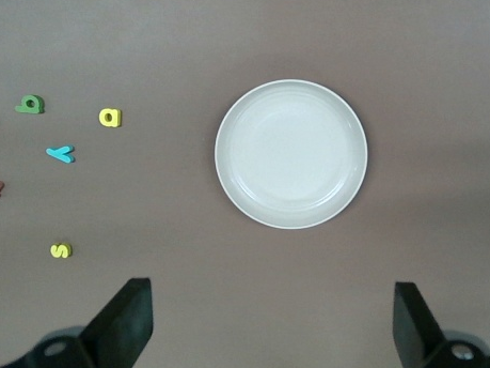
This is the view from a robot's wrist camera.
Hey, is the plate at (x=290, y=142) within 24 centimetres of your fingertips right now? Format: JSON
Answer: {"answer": false}
